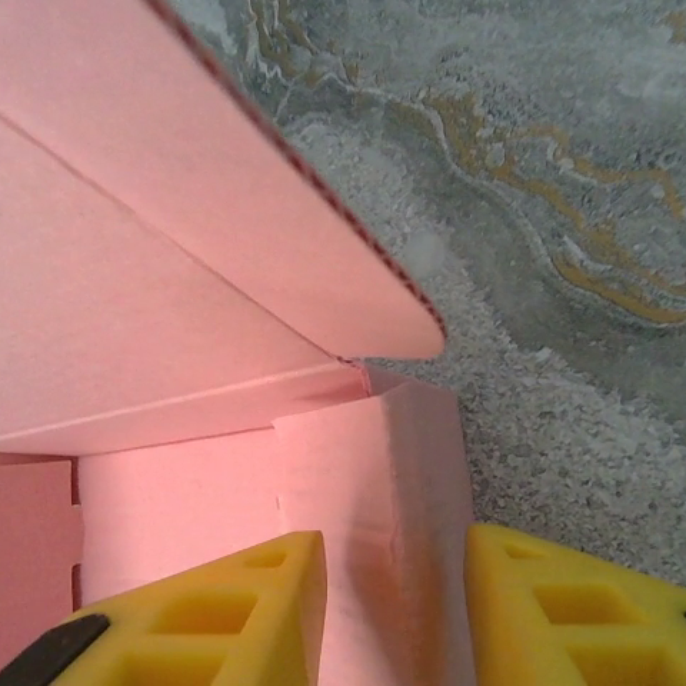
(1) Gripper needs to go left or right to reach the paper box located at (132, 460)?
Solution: left
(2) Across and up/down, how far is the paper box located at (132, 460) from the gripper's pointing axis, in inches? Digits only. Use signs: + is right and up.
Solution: [-3.4, -1.7]
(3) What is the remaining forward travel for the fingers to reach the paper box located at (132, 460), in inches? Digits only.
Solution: 3.3
